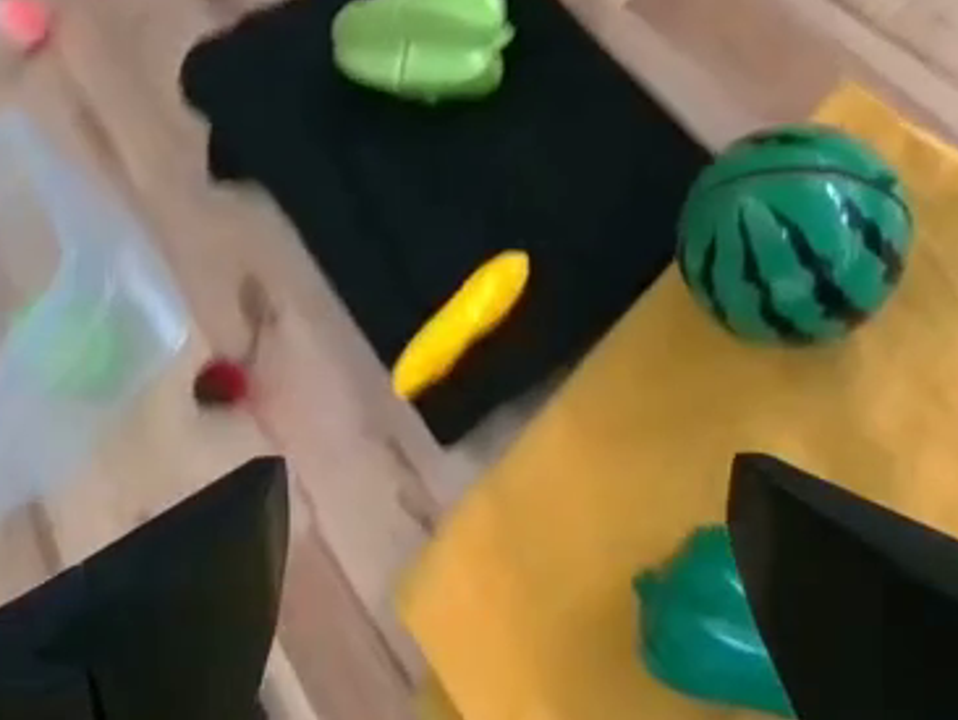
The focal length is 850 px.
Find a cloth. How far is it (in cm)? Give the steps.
Pixel: (545, 171)
Endpoints: (317, 260), (586, 31)
Size in pixels = sqrt((586 - 317)^2 + (260 - 31)^2) = 353 px
Real size: about 13.9 cm
Distance = focal length * real size / size in pixels = 850 * 13.9 / 353 = 33.5 cm
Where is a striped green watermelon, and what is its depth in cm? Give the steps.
Pixel: (797, 210)
Endpoints: (679, 234), (909, 234)
Size in pixels = 909 - 679 = 230 px
Real size: about 5.8 cm
Distance = focal length * real size / size in pixels = 850 * 5.8 / 230 = 21.4 cm
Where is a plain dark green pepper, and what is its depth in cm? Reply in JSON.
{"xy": [702, 648], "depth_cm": 22.5}
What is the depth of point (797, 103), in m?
0.287
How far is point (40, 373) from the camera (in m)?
0.345
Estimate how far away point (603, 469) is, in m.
0.272
